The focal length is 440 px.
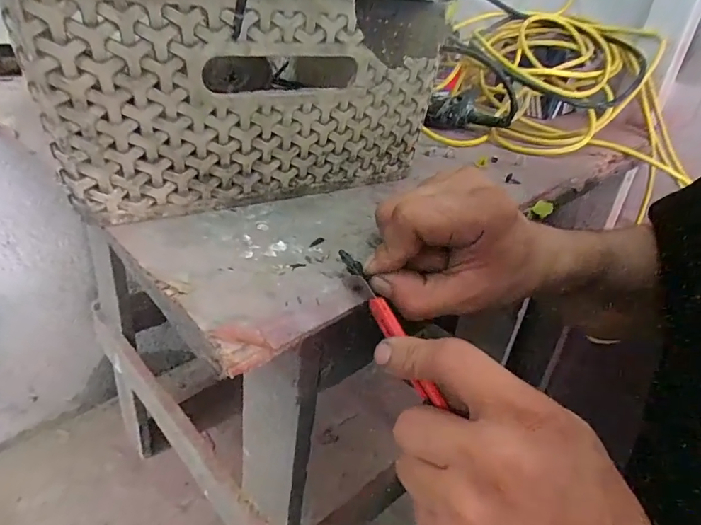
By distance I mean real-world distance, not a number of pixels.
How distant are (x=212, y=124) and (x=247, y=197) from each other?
0.057m

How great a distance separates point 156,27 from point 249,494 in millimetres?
458

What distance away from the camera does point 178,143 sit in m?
0.267

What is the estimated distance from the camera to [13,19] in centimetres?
20.6

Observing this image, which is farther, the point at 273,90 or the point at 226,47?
the point at 273,90

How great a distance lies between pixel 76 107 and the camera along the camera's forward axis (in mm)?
232

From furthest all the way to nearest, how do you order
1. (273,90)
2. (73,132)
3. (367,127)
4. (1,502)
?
1. (1,502)
2. (367,127)
3. (273,90)
4. (73,132)

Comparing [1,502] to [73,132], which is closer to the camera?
[73,132]

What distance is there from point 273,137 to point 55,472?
88.0 cm

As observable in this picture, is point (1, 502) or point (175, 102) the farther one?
point (1, 502)

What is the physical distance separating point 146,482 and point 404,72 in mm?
870

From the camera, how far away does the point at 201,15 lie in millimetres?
238

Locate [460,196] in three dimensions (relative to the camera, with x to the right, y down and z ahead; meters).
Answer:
(0.056, -0.034, 0.225)

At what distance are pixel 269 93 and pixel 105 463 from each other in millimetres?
876

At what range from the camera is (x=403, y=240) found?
22.2cm

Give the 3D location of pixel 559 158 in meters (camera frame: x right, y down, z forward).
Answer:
(0.226, -0.113, 0.483)

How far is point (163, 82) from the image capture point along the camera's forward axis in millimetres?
245

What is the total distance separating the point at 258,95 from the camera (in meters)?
0.276

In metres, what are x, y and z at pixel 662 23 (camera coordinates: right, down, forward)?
(0.422, -0.323, 0.601)

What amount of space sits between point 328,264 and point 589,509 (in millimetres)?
170

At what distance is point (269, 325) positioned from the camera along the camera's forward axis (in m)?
0.218

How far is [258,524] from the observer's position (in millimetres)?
473

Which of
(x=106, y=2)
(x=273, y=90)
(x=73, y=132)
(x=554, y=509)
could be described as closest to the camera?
(x=554, y=509)
